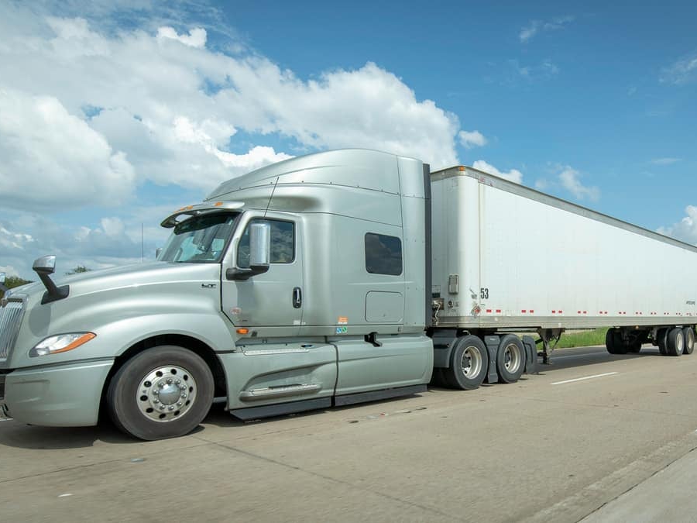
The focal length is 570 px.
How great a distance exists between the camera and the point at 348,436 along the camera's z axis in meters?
6.22

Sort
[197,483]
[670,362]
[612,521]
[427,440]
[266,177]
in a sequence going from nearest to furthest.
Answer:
1. [612,521]
2. [197,483]
3. [427,440]
4. [266,177]
5. [670,362]

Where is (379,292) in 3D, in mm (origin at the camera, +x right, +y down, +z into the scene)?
(452, 451, 8301)

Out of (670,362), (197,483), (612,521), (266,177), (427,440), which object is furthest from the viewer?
(670,362)

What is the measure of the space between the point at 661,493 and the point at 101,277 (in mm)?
5479

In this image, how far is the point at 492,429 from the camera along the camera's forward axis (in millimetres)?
6465

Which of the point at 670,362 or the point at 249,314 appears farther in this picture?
the point at 670,362

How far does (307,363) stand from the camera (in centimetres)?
726

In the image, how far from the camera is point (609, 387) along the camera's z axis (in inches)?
399

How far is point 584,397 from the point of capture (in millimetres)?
8877

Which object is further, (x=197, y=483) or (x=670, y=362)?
(x=670, y=362)

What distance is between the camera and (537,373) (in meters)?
12.7

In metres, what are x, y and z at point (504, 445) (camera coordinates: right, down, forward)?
(1.59, 1.87, 5.72)

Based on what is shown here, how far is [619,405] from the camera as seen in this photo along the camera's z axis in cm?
808

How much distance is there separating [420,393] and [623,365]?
814cm

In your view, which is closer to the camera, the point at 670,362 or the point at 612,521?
the point at 612,521

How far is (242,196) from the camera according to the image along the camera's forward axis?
7.98 meters

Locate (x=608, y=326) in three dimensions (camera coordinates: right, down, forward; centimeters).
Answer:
(658, 165, 1403)

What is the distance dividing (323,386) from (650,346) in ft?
73.0

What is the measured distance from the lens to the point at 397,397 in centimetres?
901

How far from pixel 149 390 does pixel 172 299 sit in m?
0.98

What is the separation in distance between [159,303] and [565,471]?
4333 millimetres

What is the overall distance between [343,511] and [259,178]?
16.9 feet
